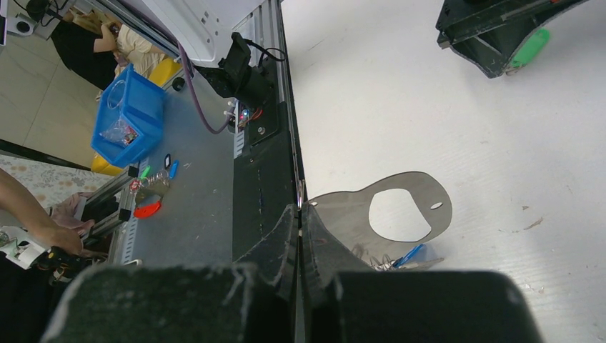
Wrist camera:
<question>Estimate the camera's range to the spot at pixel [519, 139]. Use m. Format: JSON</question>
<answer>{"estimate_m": 0.303}</answer>
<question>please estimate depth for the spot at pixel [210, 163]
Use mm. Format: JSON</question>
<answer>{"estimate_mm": 625}</answer>
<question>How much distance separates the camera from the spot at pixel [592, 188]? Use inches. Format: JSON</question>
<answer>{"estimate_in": 10.1}</answer>
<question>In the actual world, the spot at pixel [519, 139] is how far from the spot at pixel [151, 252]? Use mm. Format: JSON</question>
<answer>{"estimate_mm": 651}</answer>
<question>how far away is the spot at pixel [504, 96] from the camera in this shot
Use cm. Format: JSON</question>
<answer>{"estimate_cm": 32.7}</answer>
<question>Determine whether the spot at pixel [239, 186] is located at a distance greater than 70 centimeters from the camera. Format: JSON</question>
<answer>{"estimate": false}</answer>
